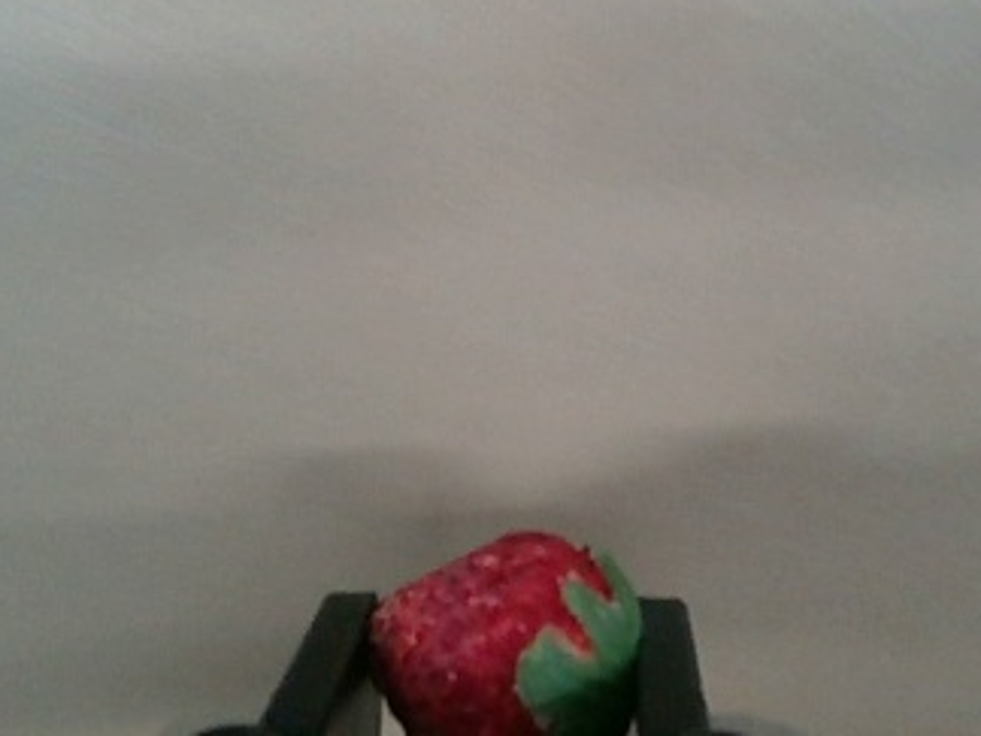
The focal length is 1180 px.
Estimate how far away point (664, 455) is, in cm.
19.5
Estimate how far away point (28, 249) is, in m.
0.19
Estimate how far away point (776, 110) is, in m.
0.18
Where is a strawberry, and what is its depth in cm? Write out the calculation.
Position in the image: (501, 664)
Edges: (409, 734), (639, 619)
Apparent size = sqrt((639 - 409)**2 + (734 - 619)**2) = 257 px
True size ~ 3.0 cm
Distance = focal length * true size / apparent size = 1180 * 3.0 / 257 = 13.8 cm
